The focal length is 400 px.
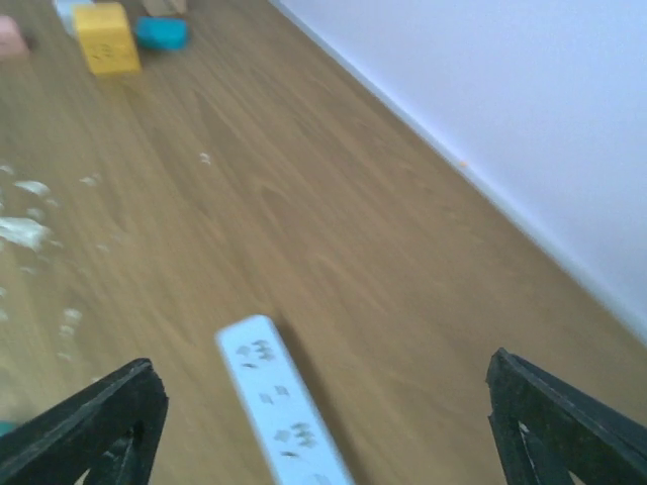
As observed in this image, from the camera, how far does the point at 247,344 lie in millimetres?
312

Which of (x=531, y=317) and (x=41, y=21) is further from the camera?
(x=41, y=21)

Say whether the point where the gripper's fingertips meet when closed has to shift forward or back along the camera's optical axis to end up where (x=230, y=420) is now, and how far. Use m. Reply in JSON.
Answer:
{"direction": "forward", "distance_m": 0.211}

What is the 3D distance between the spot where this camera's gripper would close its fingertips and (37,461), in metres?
0.057

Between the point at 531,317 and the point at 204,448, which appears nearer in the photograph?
the point at 204,448

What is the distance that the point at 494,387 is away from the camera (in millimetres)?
95

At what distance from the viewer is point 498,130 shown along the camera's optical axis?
1.442ft

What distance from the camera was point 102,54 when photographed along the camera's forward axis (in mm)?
491

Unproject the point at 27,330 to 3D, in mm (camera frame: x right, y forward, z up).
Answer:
(-247, 324, -72)

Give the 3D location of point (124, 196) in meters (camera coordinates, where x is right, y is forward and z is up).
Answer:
(-0.209, 0.410, 0.050)

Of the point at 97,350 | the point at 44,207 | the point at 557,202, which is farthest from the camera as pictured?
the point at 557,202

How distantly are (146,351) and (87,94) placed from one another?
352 millimetres

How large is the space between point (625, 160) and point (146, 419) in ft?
1.377

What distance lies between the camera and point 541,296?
1.328 ft

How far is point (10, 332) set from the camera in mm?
322

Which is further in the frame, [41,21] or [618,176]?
[41,21]

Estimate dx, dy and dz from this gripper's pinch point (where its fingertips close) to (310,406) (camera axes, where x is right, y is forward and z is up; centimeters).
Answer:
(-1.1, 19.9, -8.9)

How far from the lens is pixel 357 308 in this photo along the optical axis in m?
0.372

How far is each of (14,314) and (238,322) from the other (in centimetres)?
18.6

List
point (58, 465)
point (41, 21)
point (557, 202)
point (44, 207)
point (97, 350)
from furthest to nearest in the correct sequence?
point (41, 21), point (557, 202), point (44, 207), point (97, 350), point (58, 465)

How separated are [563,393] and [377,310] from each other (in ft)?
1.006

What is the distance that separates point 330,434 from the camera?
0.309 metres

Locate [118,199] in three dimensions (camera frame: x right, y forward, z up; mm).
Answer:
(-214, 408, 46)

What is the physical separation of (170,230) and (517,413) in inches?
14.61

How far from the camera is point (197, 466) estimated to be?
0.941ft

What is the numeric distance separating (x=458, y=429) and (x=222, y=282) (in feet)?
0.792

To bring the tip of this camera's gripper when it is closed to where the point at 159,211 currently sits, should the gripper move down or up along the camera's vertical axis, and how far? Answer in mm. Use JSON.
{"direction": "up", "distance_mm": 66}
